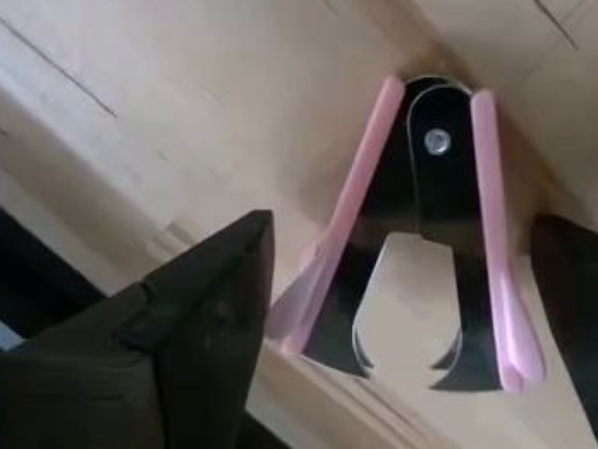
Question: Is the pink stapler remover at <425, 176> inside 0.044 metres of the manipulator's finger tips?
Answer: yes

